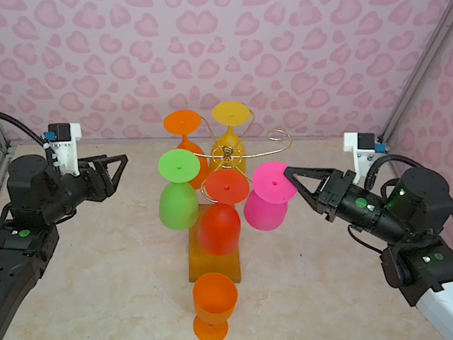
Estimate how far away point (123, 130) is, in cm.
123.9
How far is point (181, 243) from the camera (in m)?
1.001
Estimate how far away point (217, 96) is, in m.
1.149
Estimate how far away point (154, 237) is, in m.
1.015
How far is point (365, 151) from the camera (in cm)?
63.3
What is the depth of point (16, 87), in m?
1.105
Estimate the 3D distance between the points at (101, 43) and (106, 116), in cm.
24.1
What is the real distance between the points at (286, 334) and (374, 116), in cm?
72.1
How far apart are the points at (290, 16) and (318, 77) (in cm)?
20.6
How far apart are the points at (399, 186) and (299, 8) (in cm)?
58.5
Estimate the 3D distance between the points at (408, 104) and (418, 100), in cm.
2.9
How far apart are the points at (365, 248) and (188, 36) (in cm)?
65.8
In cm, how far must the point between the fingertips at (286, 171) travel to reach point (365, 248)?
16.8
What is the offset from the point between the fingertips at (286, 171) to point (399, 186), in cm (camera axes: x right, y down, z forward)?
11.3, 2.2, -13.6
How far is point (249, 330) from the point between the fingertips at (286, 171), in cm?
39.4
